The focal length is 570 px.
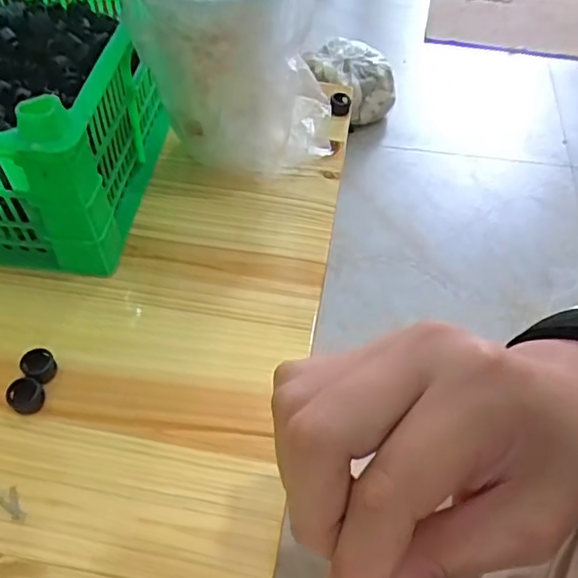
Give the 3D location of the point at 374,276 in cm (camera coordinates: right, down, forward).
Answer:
(19.8, -2.9, 132.5)

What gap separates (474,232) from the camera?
4.644ft

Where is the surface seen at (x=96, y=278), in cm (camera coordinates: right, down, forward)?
(-11.6, -0.6, 34.4)

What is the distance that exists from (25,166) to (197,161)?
0.141m

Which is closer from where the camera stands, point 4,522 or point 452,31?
point 4,522

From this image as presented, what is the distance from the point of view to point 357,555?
0.137 metres

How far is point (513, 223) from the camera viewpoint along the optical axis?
1441mm

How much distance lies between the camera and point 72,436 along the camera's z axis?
28.5cm

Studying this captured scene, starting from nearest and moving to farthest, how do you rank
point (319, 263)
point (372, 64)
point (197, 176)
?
point (319, 263), point (197, 176), point (372, 64)

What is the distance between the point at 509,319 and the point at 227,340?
1.067m

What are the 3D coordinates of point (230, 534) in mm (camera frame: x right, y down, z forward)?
(-27, 112, 260)

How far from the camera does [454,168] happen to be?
156.9 cm

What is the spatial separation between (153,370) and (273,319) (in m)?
0.074

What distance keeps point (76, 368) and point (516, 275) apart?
1.229 m

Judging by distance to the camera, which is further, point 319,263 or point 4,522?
point 319,263

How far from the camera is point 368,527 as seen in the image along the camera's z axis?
137 millimetres

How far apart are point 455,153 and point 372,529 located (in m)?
1.575

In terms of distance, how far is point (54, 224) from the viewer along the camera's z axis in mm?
320

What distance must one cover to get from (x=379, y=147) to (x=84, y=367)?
4.587 ft

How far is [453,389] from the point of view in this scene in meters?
0.145

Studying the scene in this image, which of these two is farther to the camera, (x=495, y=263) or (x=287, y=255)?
(x=495, y=263)

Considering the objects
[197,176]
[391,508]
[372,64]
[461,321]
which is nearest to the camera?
[391,508]

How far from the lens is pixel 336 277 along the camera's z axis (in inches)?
51.21
